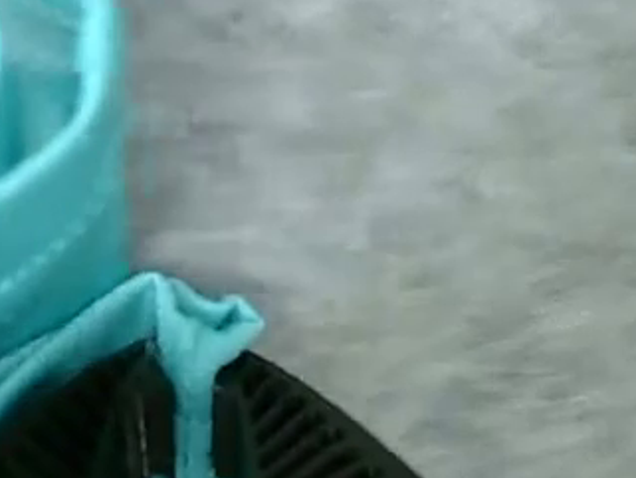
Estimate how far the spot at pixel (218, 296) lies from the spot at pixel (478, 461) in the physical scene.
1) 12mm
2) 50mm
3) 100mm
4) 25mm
2
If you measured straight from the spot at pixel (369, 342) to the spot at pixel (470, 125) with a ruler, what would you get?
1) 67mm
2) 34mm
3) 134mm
2
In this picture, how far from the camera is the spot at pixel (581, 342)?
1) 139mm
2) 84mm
1
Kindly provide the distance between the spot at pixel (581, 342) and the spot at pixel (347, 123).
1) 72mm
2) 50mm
2
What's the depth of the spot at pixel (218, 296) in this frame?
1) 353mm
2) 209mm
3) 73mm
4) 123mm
4
